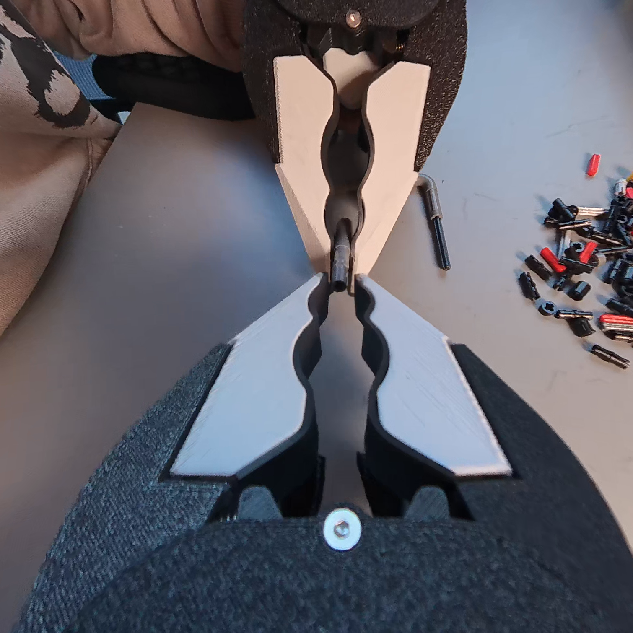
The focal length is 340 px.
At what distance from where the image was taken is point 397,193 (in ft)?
0.48

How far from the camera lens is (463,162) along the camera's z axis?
0.708 ft

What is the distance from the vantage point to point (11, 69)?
0.20 meters

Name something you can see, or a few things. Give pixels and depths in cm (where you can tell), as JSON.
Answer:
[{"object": "sleeve", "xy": [53, 52]}, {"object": "lone black axle", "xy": [438, 224], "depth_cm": 19.3}]

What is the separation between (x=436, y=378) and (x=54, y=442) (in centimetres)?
19.3

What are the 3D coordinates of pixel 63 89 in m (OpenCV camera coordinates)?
(-0.154, -0.140, 0.221)

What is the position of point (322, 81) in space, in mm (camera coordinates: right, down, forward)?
(3, -98, 139)

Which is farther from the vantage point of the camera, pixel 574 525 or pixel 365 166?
pixel 365 166

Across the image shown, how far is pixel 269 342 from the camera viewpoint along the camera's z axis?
0.318 feet

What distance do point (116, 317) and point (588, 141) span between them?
12.57 inches

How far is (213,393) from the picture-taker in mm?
82

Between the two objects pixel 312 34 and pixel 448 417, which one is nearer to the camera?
pixel 448 417

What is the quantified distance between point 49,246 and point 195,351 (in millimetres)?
117

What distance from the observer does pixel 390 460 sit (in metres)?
0.07

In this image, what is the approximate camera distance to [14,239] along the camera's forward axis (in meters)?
0.20

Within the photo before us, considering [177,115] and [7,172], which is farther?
[177,115]

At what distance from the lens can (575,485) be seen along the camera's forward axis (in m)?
0.06

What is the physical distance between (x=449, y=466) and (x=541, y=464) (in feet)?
0.06
